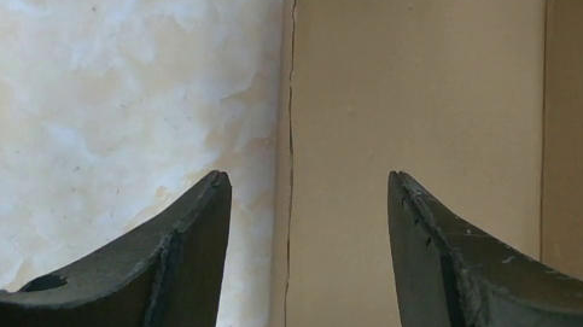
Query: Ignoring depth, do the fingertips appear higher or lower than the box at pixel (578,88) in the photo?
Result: The fingertips are lower in the photo.
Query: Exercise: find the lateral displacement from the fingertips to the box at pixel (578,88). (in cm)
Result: Roughly 16.7 centimeters right for the box at pixel (578,88).
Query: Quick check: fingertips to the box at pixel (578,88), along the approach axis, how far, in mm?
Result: Around 140 millimeters forward.
